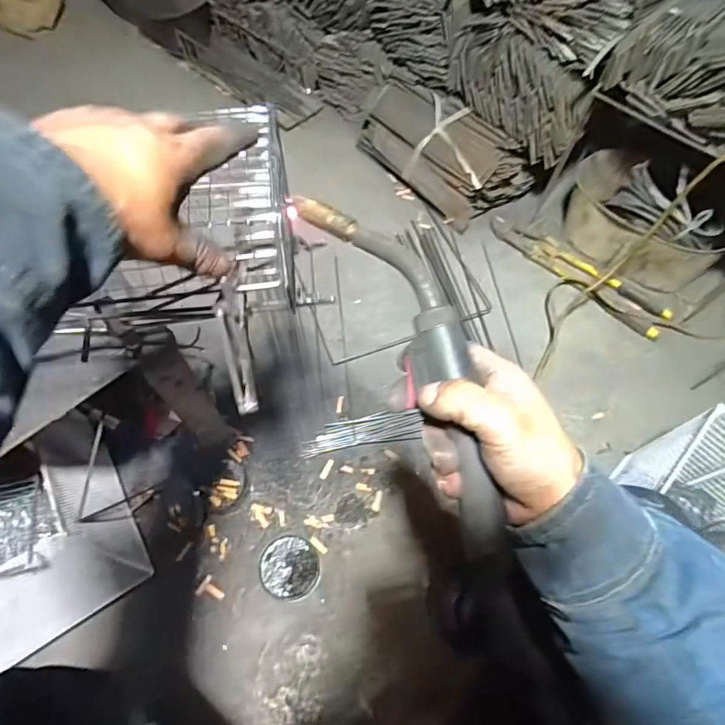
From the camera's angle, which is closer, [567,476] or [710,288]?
[567,476]

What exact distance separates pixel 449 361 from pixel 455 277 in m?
0.788

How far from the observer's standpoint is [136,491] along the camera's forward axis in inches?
32.48

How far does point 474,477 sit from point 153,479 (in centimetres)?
70.2

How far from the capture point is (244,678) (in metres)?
0.716

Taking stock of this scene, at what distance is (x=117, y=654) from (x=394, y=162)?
3.513ft

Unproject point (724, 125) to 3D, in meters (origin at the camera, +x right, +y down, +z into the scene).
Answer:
(0.536, -0.351, 0.710)

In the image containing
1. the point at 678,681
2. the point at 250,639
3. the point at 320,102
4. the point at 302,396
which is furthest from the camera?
the point at 320,102

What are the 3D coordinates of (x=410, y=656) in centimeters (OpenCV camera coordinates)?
(7.2, 44.5, 72.5)

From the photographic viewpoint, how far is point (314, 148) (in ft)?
4.038

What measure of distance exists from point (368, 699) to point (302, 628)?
0.137 m

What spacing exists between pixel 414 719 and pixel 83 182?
0.788 meters

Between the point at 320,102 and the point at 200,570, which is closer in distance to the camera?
the point at 200,570

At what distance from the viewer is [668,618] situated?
25.6 centimetres

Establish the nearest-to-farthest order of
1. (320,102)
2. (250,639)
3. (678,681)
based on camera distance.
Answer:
(678,681) → (250,639) → (320,102)

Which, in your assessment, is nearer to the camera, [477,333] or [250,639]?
[250,639]

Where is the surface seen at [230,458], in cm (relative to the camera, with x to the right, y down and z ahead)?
(-23.4, 17.0, 84.6)

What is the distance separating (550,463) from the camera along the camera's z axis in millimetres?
263

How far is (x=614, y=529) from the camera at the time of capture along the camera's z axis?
0.261 meters

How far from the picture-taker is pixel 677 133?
0.771 meters

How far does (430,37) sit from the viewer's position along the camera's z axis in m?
0.970

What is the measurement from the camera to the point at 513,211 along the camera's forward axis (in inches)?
44.09

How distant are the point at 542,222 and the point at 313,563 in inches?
35.28
